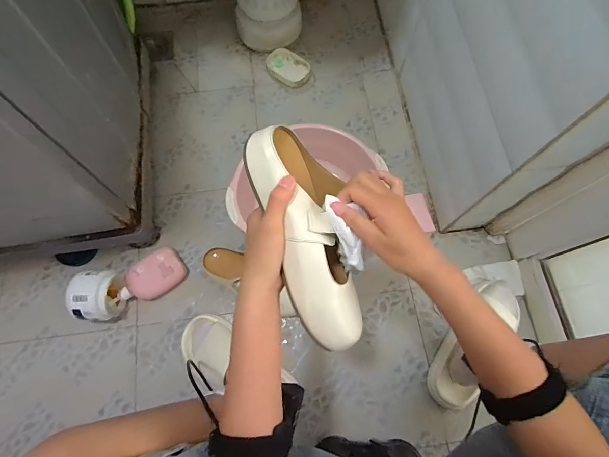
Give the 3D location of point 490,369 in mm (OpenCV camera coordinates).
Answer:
(184, 140, 341)

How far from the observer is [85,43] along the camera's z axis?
58.5 cm

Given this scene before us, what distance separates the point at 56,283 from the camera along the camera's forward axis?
76.4 centimetres

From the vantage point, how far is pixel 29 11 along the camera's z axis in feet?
1.48

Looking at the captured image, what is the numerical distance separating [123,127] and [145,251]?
0.27m

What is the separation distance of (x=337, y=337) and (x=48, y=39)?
22.21 inches

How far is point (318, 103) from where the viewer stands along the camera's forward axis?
3.055 ft

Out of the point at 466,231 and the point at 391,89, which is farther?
the point at 391,89

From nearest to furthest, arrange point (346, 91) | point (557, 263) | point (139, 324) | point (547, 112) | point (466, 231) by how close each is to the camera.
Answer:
point (547, 112) < point (557, 263) < point (139, 324) < point (466, 231) < point (346, 91)

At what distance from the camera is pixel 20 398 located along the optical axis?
0.70 m

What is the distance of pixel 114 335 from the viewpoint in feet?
2.43

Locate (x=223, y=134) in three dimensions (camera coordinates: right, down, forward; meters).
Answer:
(-0.209, -0.244, 0.891)

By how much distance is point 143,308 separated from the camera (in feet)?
2.45

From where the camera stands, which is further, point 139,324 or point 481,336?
point 139,324

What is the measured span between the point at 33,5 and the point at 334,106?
64.7 cm

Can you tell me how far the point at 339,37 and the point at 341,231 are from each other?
2.959 feet

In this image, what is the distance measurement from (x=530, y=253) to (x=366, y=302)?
0.36 meters

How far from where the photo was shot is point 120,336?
73.9cm

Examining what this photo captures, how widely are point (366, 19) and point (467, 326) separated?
103.4 centimetres

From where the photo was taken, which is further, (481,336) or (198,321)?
(198,321)

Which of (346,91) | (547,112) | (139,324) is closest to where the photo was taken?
(547,112)

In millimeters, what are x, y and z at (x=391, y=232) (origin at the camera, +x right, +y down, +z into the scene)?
(86, 4, 339)

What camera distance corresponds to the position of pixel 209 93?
3.112ft
